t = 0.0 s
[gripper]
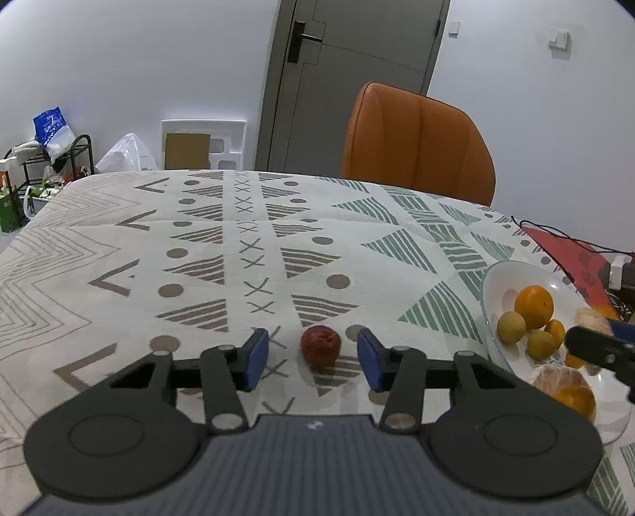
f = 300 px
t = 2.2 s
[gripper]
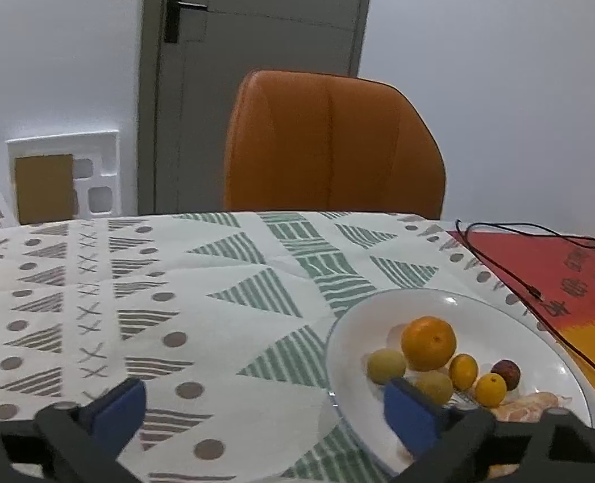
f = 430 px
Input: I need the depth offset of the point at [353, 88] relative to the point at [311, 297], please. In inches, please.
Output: About 17.7 inches
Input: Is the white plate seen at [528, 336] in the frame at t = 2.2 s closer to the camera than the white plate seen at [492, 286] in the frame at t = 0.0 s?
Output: No
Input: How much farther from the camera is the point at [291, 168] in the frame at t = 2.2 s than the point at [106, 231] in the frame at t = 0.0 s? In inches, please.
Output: 20.5 inches
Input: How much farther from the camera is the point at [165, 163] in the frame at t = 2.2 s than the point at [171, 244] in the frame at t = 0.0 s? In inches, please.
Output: 54.3 inches
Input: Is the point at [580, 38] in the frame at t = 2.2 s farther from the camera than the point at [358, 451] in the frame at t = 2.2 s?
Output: Yes
